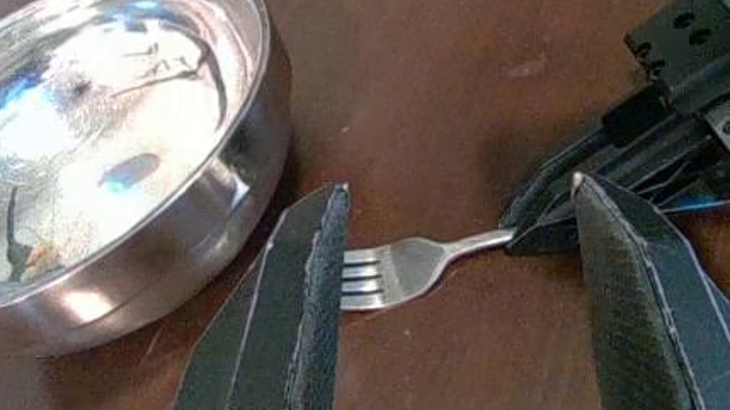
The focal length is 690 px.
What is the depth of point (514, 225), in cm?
23.3
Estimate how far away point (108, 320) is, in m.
0.221
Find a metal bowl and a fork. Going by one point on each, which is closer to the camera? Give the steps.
Metal bowl: at (80, 165), depth ≈ 29.7 cm
Fork: at (383, 276), depth ≈ 23.8 cm
Depths: 23.8 < 29.7
Closer: fork
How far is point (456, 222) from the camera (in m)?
0.243
